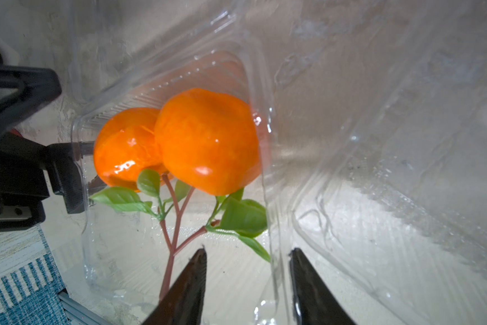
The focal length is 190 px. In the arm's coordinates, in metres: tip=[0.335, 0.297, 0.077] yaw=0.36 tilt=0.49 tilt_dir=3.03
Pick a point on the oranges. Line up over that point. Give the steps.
Oranges: pixel (204, 140)
Where the gripper would land: (284, 204)
Error right in the image: about -0.027 m
Error up in the image: about 0.056 m
Image right, in the arm's axes = (cos(yaw), sin(yaw)) = (cos(0.36), sin(0.36)) = (0.936, 0.352)
Image up, in the arm's axes = (-sin(yaw), cos(yaw)) = (-0.352, 0.936)
Move = error right * image right + error up * image up = -0.027 * (0.936, 0.352) + 0.056 * (-0.352, 0.936) = (-0.045, 0.043) m
Goal = tip + move = (0.335, 0.297) + (-0.045, 0.043) = (0.290, 0.340) m
Length of the move = sqrt((-0.045)^2 + 0.043^2) = 0.062 m
Already lined up (within 0.02 m)? 0.062 >= 0.02, so no
